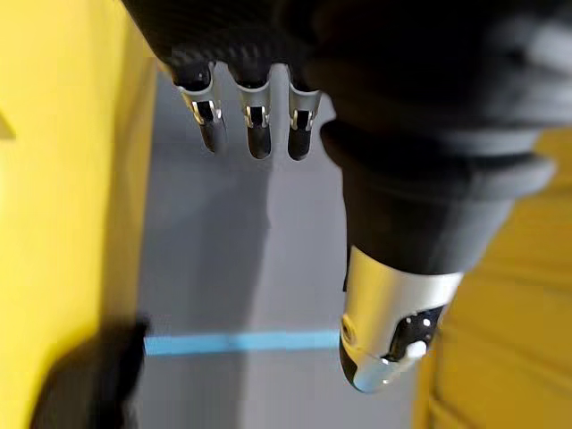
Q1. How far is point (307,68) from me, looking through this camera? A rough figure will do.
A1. 6 centimetres

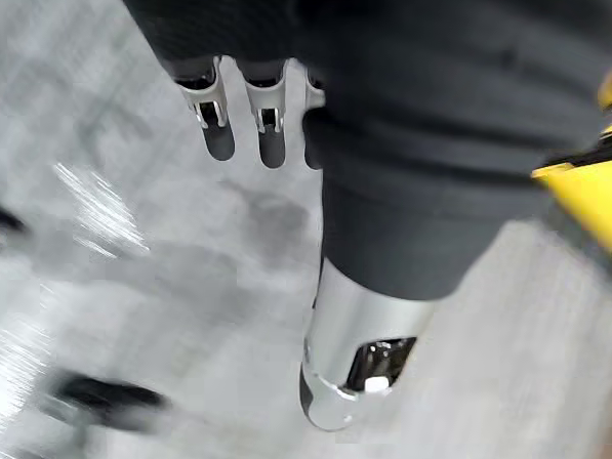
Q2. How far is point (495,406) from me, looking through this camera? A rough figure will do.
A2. 69 centimetres

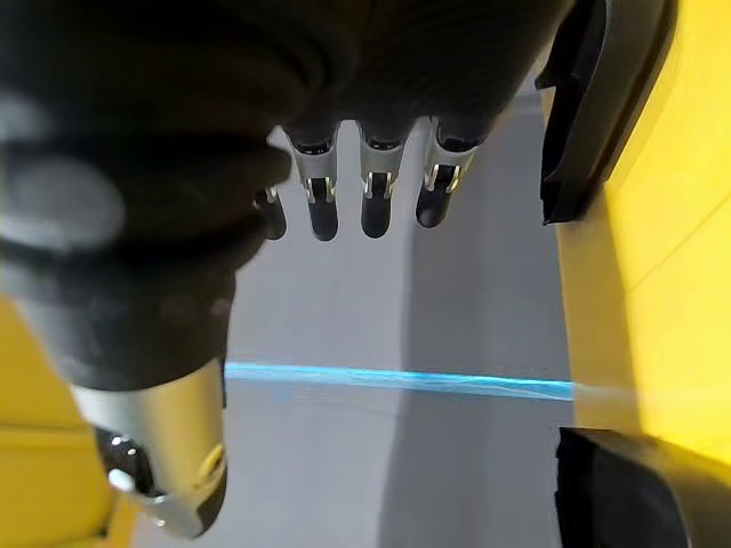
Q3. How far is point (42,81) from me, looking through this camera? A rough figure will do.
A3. 5 centimetres

